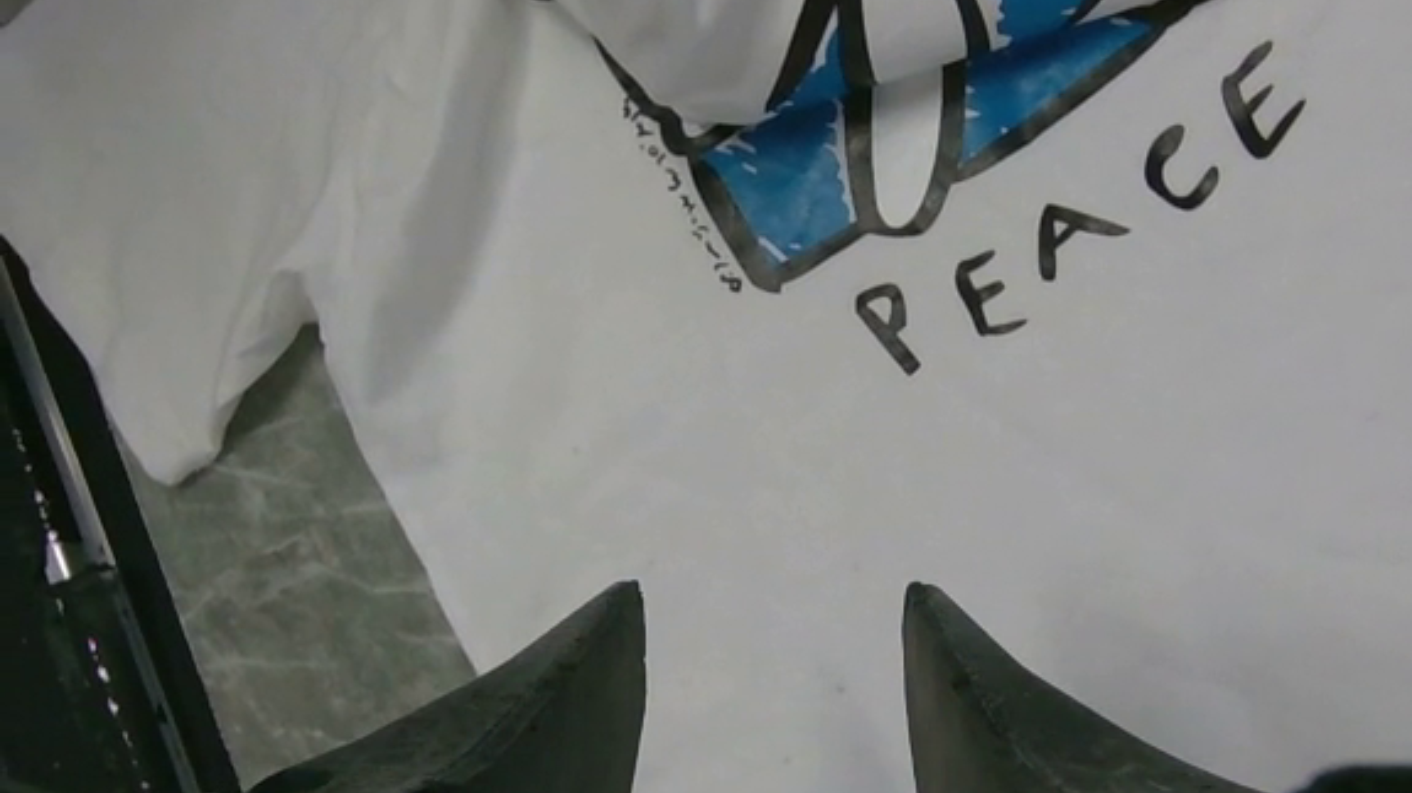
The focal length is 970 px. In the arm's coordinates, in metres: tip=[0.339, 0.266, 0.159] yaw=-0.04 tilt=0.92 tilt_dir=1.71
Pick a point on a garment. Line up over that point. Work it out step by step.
Garment: at (1160, 354)
Going straight down, the gripper lands at: (900, 561)
Error right in the image ~ 0.073 m
Error up in the image ~ 0.059 m
Image right, in the arm's axes = (cos(yaw), sin(yaw)) = (cos(-0.04), sin(-0.04)) = (0.999, -0.040)
Image up, in the arm's axes = (-sin(yaw), cos(yaw)) = (0.040, 0.999)
Move = error right * image right + error up * image up = 0.073 * (0.999, -0.040) + 0.059 * (0.040, 0.999) = (0.075, 0.056) m
Goal = tip + move = (0.339, 0.266) + (0.075, 0.056) = (0.414, 0.322) m
Distance to move = sqrt(0.075**2 + 0.056**2) = 0.094 m
Lined up to begin with (within 0.02 m)? 0.094 >= 0.02, so no
